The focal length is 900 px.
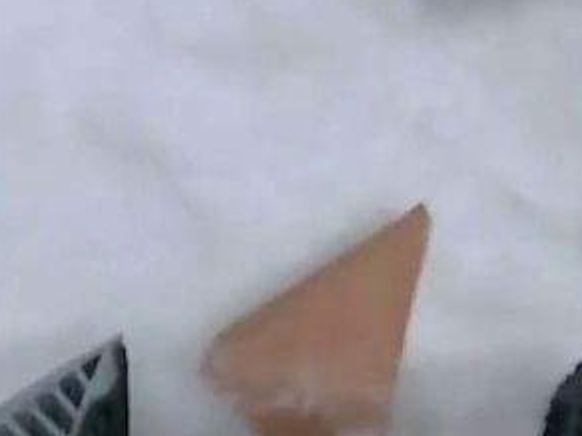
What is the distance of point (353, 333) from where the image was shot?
0.406ft

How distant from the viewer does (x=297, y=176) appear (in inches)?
4.67

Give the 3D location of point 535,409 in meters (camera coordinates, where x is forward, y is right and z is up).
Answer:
(0.132, 0.034, -0.027)

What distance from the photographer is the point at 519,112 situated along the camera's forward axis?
117 mm

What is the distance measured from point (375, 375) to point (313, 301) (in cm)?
1.4

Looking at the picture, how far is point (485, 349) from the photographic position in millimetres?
128

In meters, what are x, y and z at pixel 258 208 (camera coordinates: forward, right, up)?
(0.120, -0.004, 0.001)

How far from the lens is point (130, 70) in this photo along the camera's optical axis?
0.11 m

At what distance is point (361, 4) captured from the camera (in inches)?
4.38

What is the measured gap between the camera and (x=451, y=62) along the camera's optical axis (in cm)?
11.4

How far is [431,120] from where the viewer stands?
117 millimetres

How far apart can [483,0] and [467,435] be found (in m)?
0.06

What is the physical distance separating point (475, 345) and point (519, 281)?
0.035ft

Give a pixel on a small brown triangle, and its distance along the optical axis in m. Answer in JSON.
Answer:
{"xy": [325, 361], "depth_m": 0.125}
